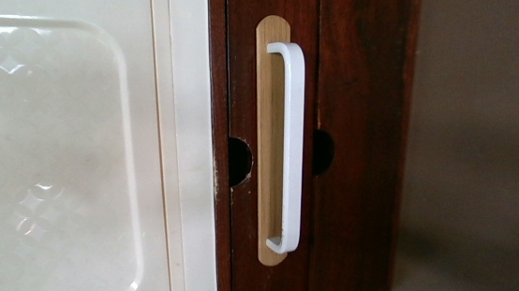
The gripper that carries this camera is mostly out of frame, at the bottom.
How far do I shift left or right to line up with the white handle at pixel <293, 144>, in centimeters? No need to be exact. right by 7
Robot self-check: advance 5.2 cm in gripper direction; still short of the white handle at pixel <293, 144>? (yes/no) yes
